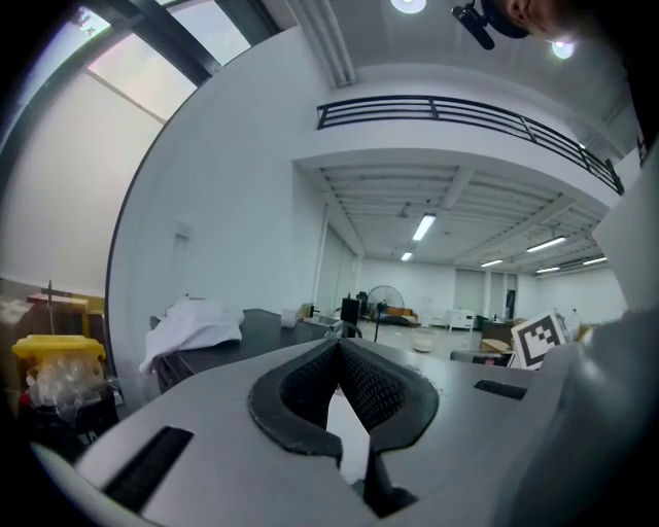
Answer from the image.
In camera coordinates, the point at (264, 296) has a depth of 1.47 meters.
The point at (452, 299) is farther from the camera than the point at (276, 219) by 3.50 meters.
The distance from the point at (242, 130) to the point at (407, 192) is 2.38 meters.
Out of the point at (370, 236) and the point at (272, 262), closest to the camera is the point at (272, 262).
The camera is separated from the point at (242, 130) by 0.95 meters.
